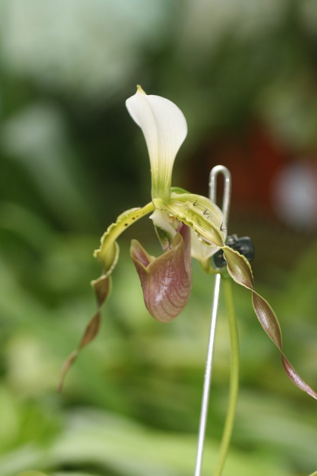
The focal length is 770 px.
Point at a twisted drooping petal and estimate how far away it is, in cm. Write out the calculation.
Location: (105, 278)
Edge pixels: (61, 390), (131, 208)
Size in the image = sqrt((131 - 61)^2 + (390 - 208)^2) = 195 px
Actual size ≈ 8.0 cm
Depth = focal length * actual size / size in the image = 770 * 8.0 / 195 = 31.6 cm
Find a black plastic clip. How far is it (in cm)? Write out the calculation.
Location: (237, 246)
Edge pixels: (213, 259), (252, 242)
Size in the image = sqrt((252 - 213)^2 + (259 - 242)^2) = 43 px
Actual size ≈ 1.7 cm
Depth = focal length * actual size / size in the image = 770 * 1.7 / 43 = 30.4 cm
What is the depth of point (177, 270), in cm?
29.1
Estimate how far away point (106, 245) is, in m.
0.31
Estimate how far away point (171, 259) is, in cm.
29.1
